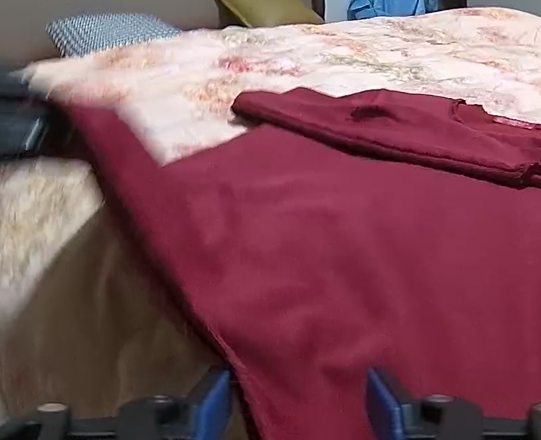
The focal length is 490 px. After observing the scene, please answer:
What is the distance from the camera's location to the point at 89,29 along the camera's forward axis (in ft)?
4.762

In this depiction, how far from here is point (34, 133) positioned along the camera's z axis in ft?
0.716

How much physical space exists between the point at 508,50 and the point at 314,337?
1.299m

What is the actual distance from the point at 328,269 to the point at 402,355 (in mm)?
73

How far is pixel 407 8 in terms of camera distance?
8.615 feet

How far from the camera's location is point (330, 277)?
0.843 ft

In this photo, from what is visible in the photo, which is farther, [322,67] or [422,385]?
[322,67]

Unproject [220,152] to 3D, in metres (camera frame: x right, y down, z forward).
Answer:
(-0.042, -0.058, 0.417)

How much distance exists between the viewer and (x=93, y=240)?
0.310 meters

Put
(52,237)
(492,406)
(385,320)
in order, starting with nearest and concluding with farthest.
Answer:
1. (492,406)
2. (385,320)
3. (52,237)

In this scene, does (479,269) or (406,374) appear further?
(479,269)

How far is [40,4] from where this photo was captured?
5.063 feet

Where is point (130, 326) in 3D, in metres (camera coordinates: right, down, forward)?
(-0.077, 0.057, 0.256)

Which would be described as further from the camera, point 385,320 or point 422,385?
point 385,320

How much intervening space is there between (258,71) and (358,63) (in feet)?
0.580

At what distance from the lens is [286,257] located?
0.893ft

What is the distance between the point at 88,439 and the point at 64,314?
21.2 cm

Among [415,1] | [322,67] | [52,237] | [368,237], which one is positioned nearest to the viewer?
[368,237]

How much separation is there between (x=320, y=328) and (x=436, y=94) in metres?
0.534

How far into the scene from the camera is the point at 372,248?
0.274m

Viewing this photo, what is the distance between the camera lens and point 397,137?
1.455 ft

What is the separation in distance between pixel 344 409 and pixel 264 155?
276 millimetres

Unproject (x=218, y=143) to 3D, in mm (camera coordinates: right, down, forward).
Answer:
(-50, -73, 464)
